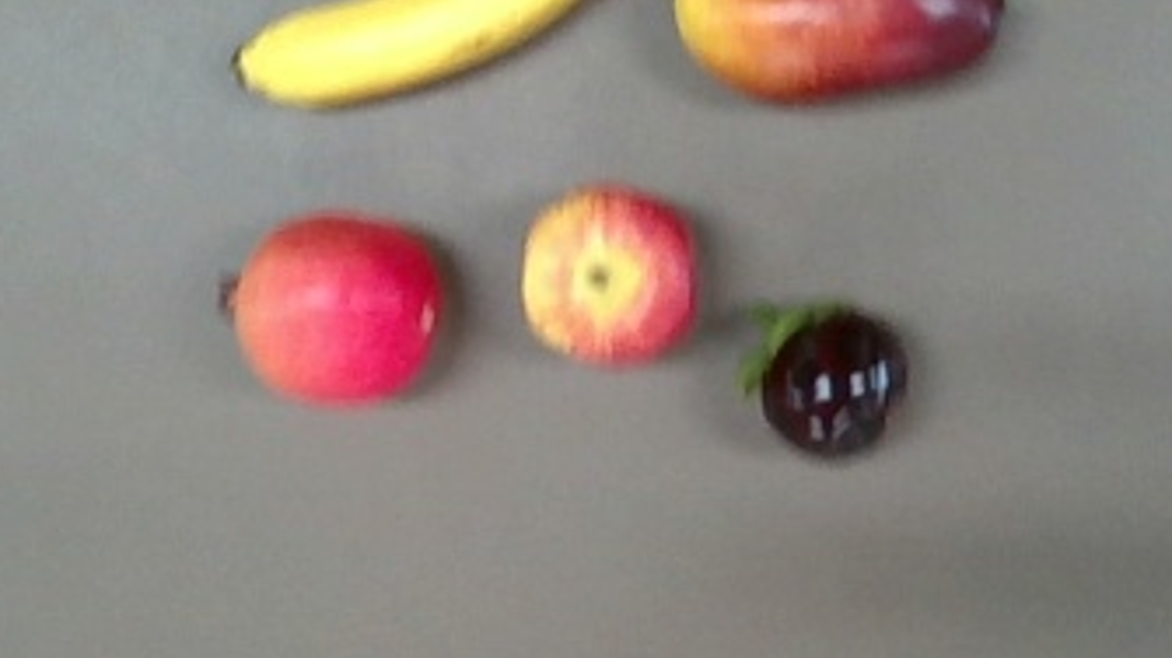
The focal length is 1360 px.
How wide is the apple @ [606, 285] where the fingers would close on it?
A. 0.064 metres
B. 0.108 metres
A.
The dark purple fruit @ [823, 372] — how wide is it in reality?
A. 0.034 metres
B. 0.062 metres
B.
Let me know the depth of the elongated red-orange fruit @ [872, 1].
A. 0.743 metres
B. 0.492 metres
B.
